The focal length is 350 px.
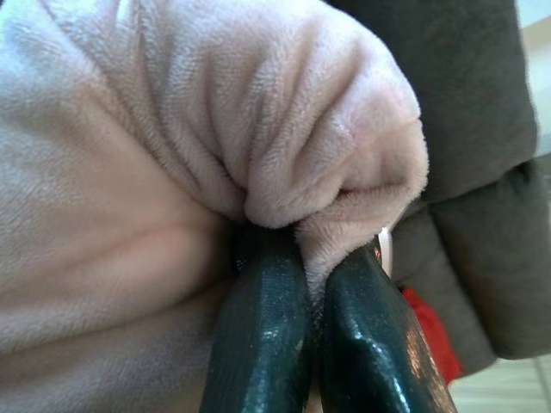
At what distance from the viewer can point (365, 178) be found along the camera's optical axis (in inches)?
2.66

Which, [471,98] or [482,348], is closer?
[471,98]

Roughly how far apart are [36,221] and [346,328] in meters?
0.06

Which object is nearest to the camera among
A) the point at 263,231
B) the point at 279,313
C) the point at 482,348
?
the point at 279,313

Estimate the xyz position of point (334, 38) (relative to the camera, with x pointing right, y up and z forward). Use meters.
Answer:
(0.010, 0.030, 0.063)

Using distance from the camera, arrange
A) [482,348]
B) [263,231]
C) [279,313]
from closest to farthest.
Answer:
[279,313] → [263,231] → [482,348]

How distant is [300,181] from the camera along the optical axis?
0.07m

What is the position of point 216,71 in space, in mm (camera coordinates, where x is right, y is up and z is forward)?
(-11, 24, 63)

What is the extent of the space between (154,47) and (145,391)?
0.07m

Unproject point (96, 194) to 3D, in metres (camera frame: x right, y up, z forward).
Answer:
(-0.035, 0.001, 0.066)

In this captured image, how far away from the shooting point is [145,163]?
0.07m

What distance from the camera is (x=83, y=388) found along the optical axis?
0.222ft

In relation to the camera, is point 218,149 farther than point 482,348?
No

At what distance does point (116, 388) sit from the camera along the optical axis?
2.77 inches

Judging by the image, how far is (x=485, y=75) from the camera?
0.46m

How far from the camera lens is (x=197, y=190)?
0.08 meters

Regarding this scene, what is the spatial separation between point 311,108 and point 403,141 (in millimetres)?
18

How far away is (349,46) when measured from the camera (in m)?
0.06

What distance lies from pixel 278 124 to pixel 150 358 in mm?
57

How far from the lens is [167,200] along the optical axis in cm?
7.9

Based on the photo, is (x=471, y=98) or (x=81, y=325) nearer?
(x=81, y=325)
